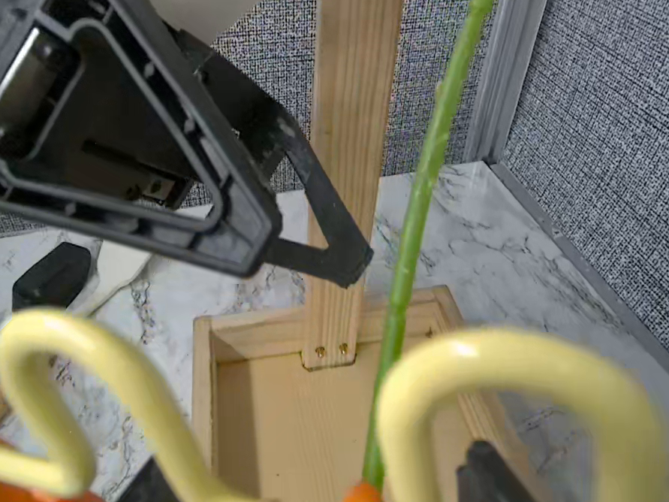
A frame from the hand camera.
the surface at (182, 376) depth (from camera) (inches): 18.7
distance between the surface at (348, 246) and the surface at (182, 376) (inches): 13.0
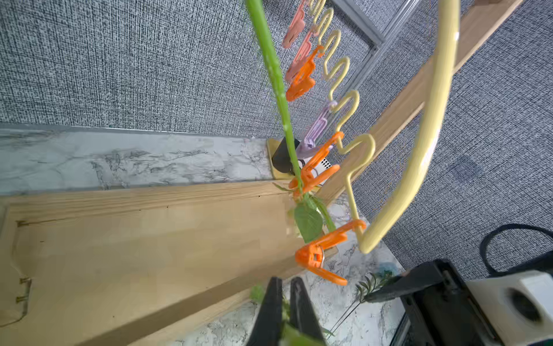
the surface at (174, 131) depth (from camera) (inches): 22.2
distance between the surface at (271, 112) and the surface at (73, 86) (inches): 20.3
